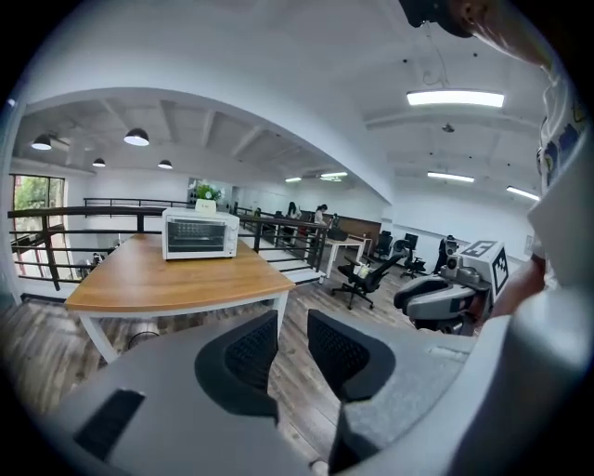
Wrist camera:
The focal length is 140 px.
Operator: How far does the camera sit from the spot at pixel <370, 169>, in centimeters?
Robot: Roughly 313.3 cm.
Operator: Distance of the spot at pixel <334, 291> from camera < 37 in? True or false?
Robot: false
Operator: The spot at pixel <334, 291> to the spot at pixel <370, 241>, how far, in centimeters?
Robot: Around 378.8 cm, point to point.
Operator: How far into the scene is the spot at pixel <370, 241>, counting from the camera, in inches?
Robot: Close to 204.1 in.
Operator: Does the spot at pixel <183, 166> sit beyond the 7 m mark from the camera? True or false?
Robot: false
